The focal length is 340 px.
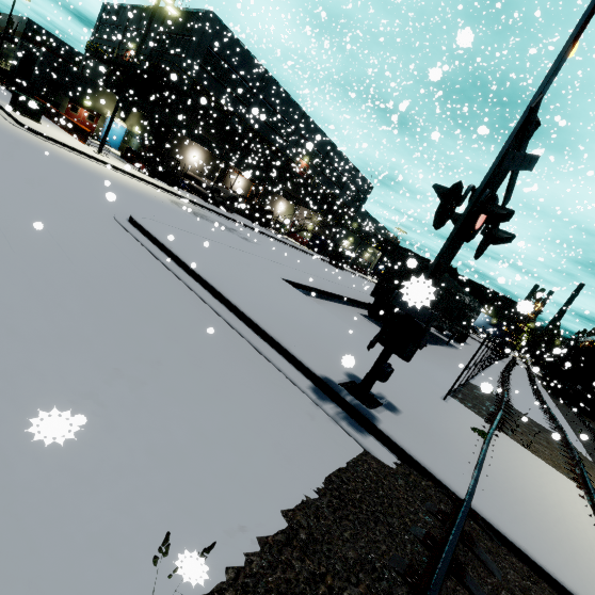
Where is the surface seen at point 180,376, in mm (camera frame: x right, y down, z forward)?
(-1488, 1007, 4291)

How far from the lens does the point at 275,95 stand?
128 ft

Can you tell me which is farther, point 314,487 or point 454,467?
point 454,467

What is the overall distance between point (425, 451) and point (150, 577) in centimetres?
443

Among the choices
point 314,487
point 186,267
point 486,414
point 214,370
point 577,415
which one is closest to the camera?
point 314,487

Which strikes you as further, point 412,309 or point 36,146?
point 36,146

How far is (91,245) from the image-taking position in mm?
6850

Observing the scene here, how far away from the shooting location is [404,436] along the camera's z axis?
17.9 feet

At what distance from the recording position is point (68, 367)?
3407 millimetres

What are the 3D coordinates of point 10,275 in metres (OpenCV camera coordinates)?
(-3.80, -0.29, 4.36)

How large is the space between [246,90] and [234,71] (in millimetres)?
2421

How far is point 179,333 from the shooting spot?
5.36 m

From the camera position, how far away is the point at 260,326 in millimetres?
6844

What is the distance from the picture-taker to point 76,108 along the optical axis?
3277 centimetres

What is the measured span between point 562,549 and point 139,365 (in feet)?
20.1

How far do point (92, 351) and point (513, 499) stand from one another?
6.48m

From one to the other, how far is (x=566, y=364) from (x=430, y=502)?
738 cm

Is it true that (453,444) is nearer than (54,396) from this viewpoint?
No

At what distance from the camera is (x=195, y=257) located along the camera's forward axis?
30.6 feet

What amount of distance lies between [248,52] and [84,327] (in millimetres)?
39285

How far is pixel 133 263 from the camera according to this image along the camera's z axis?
282 inches

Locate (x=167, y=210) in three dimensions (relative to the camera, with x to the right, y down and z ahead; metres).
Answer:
(-6.37, -4.26, 16.43)

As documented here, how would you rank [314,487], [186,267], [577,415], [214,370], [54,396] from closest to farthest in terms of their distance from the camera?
[54,396] < [314,487] < [214,370] < [186,267] < [577,415]
